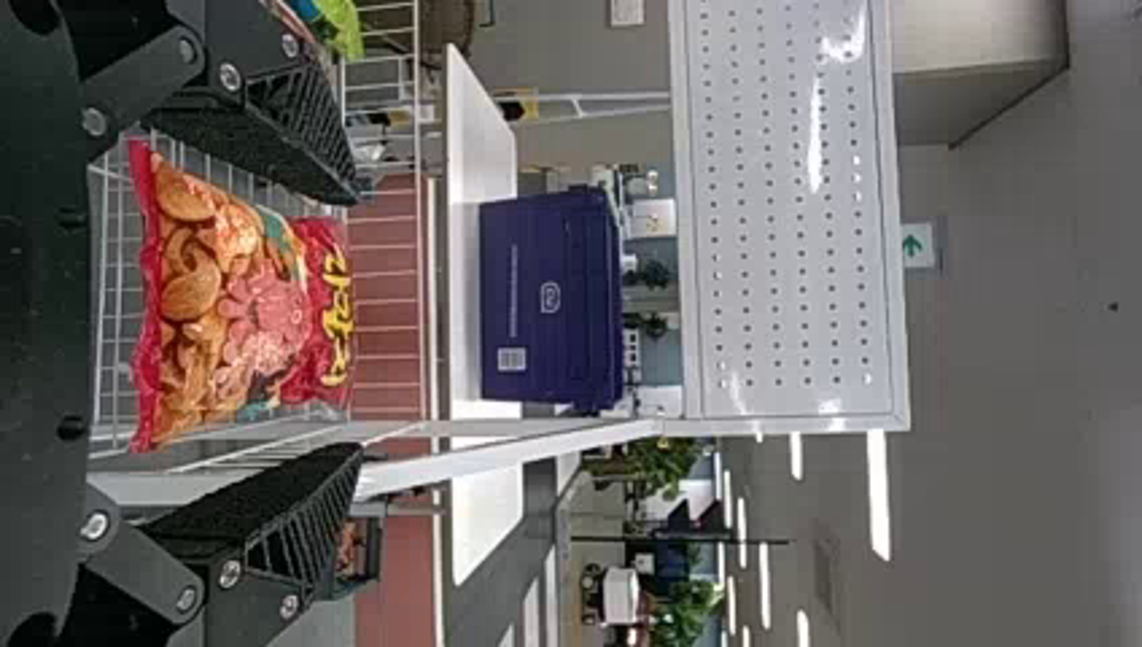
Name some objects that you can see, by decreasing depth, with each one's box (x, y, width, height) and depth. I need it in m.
- green potted plant: [587, 437, 113, 64]; 8.846 m
- green exit sign: [902, 221, 35, 49]; 2.960 m
- dark blue storage box: [479, 189, 143, 223]; 1.423 m
- white perforated metal panel: [671, 0, 237, 431]; 0.516 m
- red snack bag: [129, 143, 224, 307]; 0.379 m

